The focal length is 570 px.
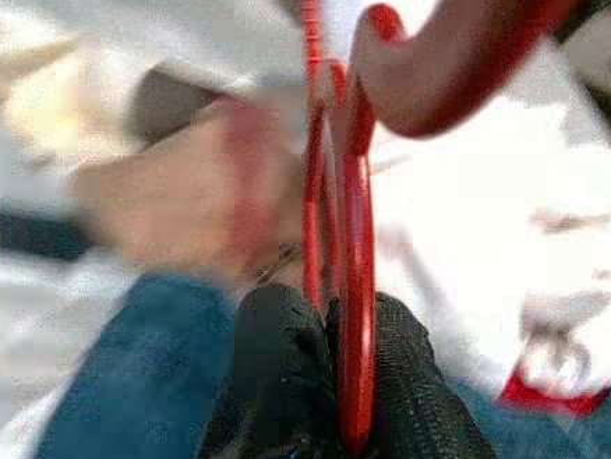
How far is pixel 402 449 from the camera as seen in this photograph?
2.31 inches

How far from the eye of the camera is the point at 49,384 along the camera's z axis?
0.20 meters

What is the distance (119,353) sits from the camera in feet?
0.60

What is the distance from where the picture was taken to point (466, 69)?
64 mm

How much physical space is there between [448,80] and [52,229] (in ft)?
0.74

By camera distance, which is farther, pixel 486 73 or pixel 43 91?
pixel 43 91

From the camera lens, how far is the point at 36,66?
0.897 feet

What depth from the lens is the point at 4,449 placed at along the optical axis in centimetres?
19.5

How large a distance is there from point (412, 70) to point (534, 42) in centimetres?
1.3

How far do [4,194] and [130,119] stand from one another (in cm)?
6.7

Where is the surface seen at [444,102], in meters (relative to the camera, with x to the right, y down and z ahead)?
(0.015, -0.014, 0.065)

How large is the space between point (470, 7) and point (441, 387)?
0.04m

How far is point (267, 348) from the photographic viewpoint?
0.07 meters

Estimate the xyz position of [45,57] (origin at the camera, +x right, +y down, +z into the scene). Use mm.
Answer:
(-128, -84, 280)

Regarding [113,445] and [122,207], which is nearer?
[113,445]

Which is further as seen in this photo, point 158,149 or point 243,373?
point 158,149

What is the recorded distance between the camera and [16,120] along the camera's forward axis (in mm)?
261

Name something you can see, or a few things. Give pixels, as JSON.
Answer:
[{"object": "red hanger", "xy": [346, 209]}]
